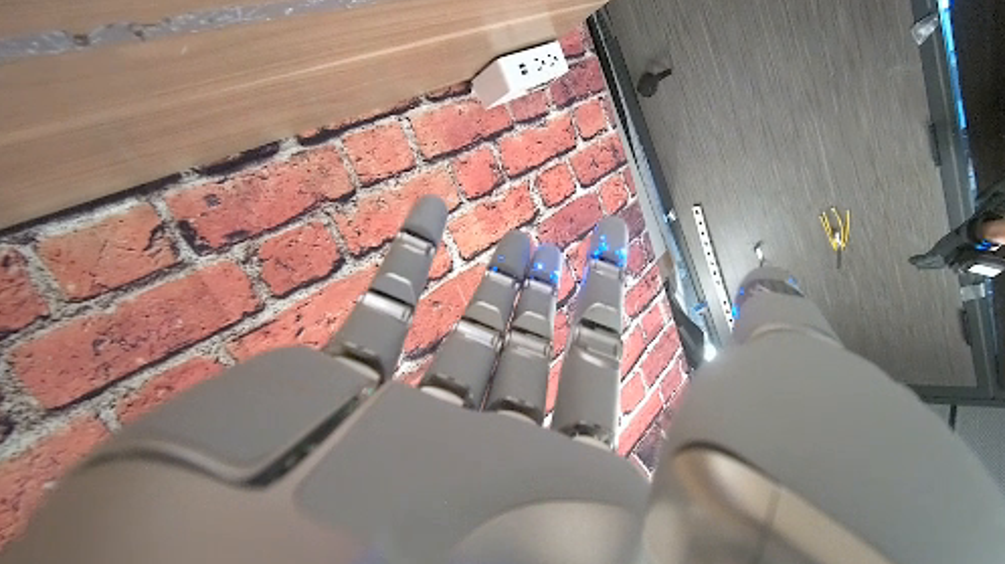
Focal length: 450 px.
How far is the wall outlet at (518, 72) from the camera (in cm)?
69.5
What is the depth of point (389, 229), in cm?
58.3
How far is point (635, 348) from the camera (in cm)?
93.5
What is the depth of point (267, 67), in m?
0.328
